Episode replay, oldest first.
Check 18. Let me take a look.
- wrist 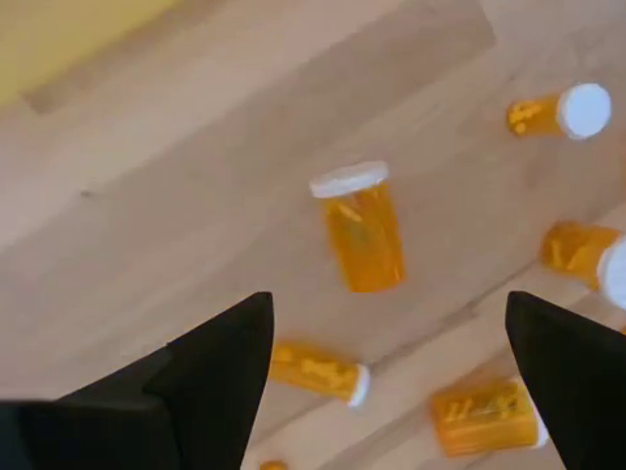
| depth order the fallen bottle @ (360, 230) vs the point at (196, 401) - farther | fallen bottle @ (360, 230) |
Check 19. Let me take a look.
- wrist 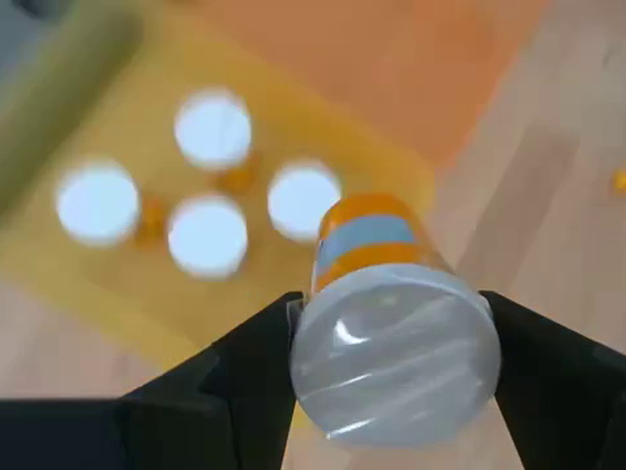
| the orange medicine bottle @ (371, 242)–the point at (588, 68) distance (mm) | 373 |
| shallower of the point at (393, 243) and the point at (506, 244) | point at (393, 243) |
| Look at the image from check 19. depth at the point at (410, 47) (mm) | 348 |
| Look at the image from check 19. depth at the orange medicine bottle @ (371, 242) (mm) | 101 |
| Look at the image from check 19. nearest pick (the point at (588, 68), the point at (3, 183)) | point at (3, 183) |
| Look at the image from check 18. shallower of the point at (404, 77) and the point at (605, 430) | point at (605, 430) |
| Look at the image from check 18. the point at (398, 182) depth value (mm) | 263 |
